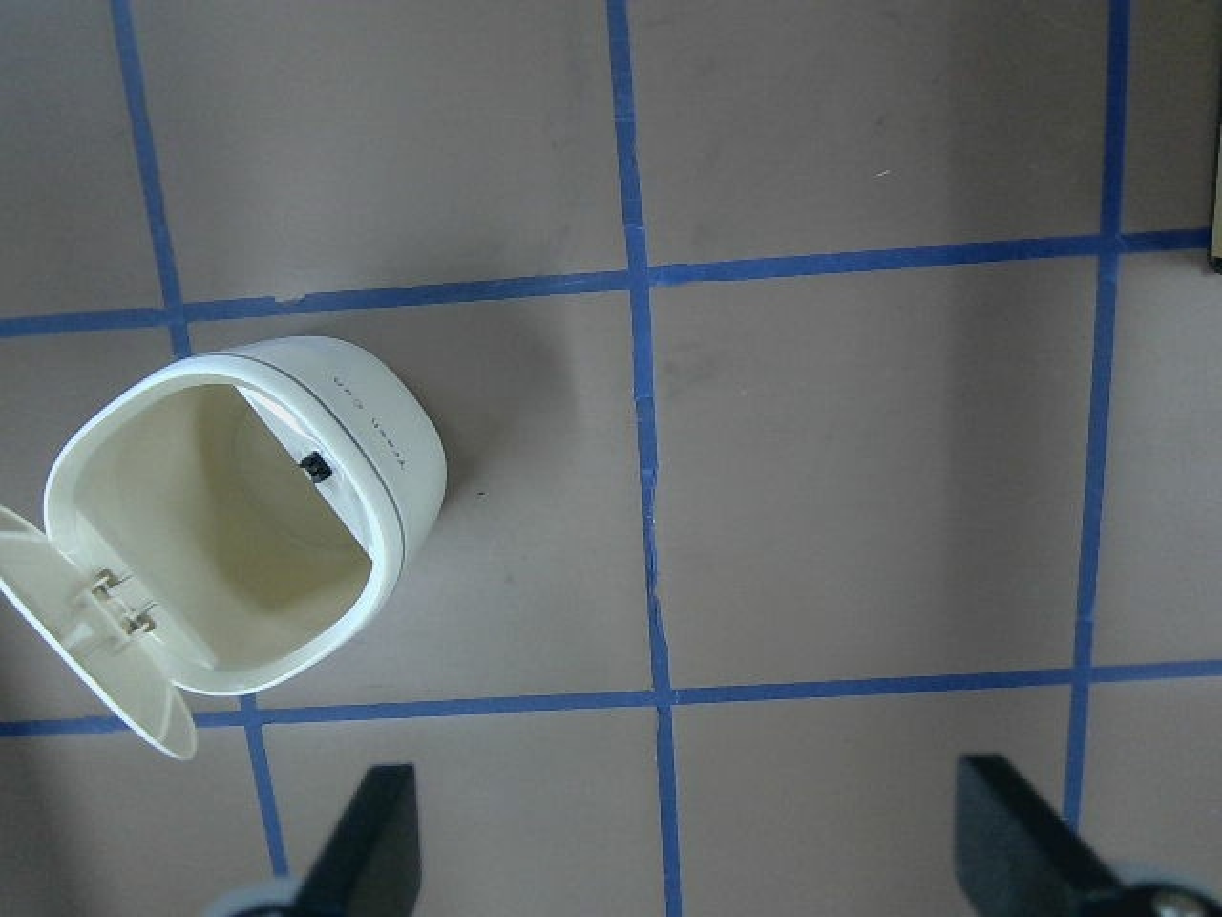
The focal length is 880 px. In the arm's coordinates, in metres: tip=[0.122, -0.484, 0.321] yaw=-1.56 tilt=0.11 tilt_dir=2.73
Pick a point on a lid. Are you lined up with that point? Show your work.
Lid: pixel (65, 602)
Spot straight below the gripper: (664, 455)
Gap right in the image ≈ -0.227 m
Gap up in the image ≈ -0.025 m
Image right, in the arm's axes = (cos(yaw), sin(yaw)) = (cos(-1.56), sin(-1.56)) = (0.011, -1.000)
Image up, in the arm's axes = (-sin(yaw), cos(yaw)) = (1.000, 0.011)
Move = gap right * image right + gap up * image up = -0.227 * (0.011, -1.000) + (-0.025) * (1.000, 0.011) = (-0.027, 0.227) m
New position = tip + move = (0.122, -0.484) + (-0.027, 0.227) = (0.095, -0.257) m
Length of the move = sqrt((-0.027)^2 + 0.227^2) = 0.229 m
Lined up (within 0.02 m)? 0.229 >= 0.02, so no
